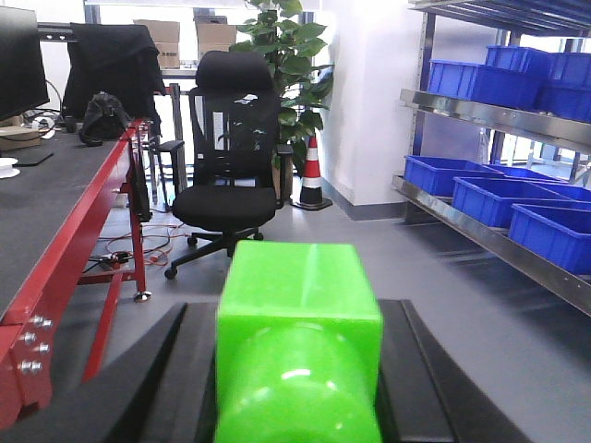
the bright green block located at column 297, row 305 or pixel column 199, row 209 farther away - pixel column 199, row 209
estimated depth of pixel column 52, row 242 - 0.87 metres
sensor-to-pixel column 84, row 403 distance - 0.07 metres
